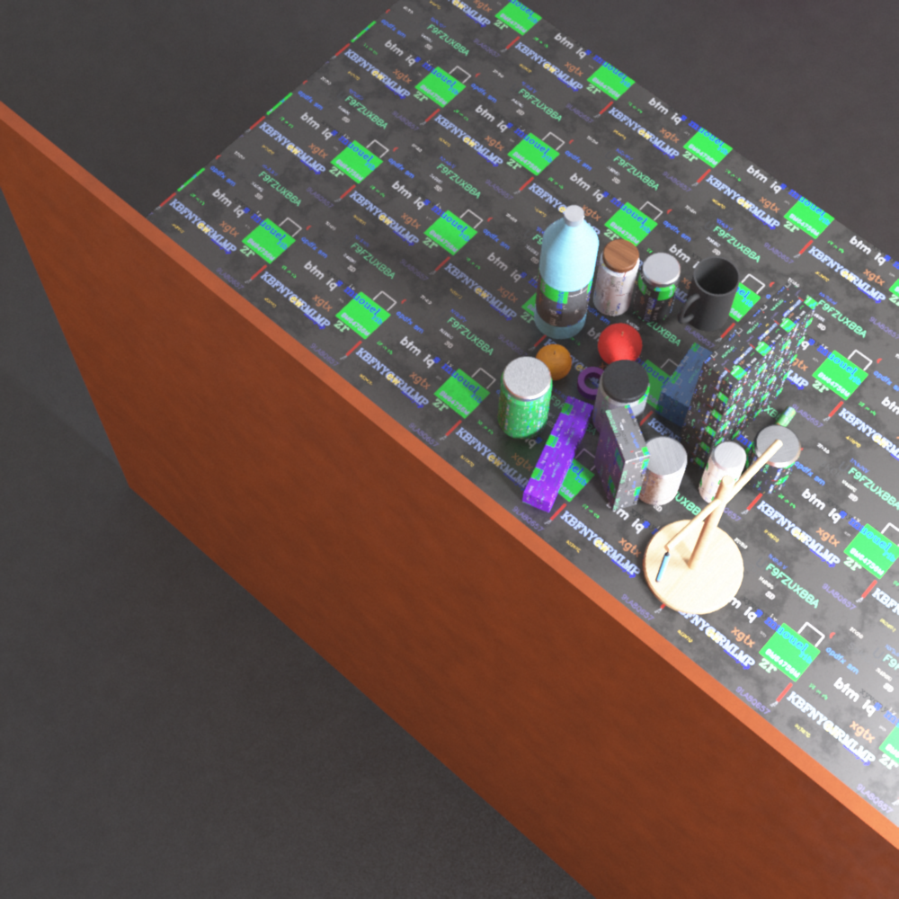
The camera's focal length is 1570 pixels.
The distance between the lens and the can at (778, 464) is 2.44 m.
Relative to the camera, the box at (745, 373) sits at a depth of 2.30 m.
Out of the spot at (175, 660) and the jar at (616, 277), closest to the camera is the jar at (616, 277).
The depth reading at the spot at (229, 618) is 3.29 m.
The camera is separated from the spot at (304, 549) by 2.69 m.
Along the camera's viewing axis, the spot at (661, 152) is 2.83 m out.
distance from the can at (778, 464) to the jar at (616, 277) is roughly 0.41 m
